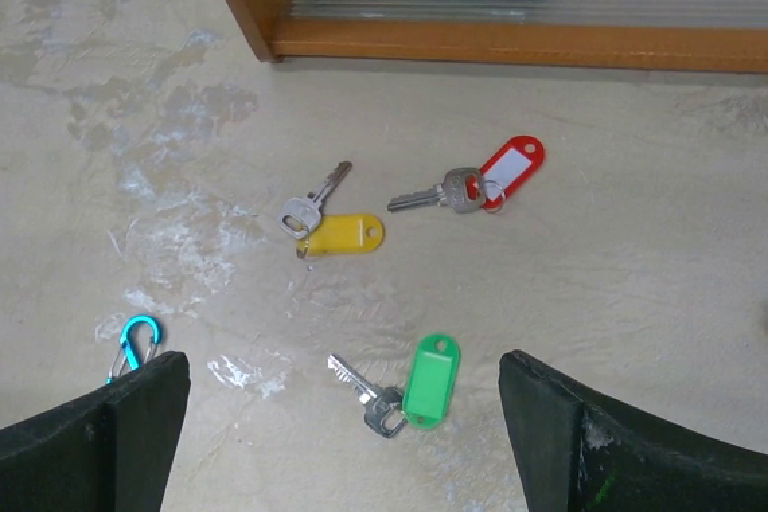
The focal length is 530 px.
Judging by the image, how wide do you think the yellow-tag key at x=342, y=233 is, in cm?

It measures about 2.1cm.

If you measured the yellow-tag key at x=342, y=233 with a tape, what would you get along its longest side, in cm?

Roughly 4.3cm at its longest.

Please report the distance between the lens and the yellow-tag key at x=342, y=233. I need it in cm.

Estimated at 29.1cm.

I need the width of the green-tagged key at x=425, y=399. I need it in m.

0.022m

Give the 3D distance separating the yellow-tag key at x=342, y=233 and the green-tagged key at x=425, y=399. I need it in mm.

I get 100mm.

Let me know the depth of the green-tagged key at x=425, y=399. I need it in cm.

26.8cm from the camera.

